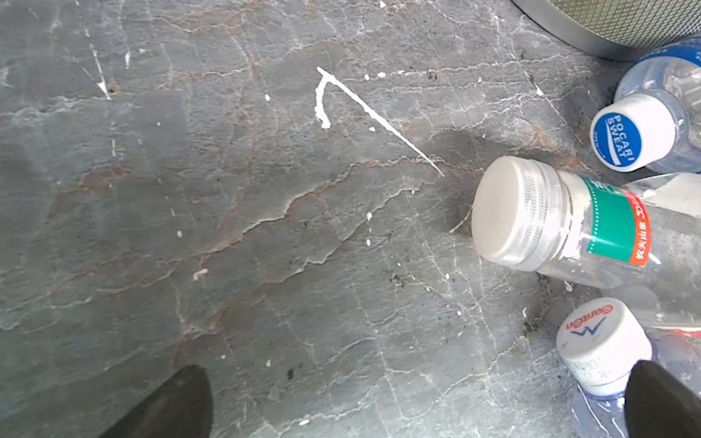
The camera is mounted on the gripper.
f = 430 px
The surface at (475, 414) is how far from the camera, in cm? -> Roughly 17.7 centimeters from the viewpoint.
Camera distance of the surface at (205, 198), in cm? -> I'd estimate 16.3 centimeters.
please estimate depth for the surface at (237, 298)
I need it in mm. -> Estimated at 162 millimeters.
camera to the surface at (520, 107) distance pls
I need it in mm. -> Roughly 204 millimeters.
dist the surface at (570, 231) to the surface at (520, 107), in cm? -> About 8.2 centimeters.
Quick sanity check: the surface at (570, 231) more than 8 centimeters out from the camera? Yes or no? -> Yes
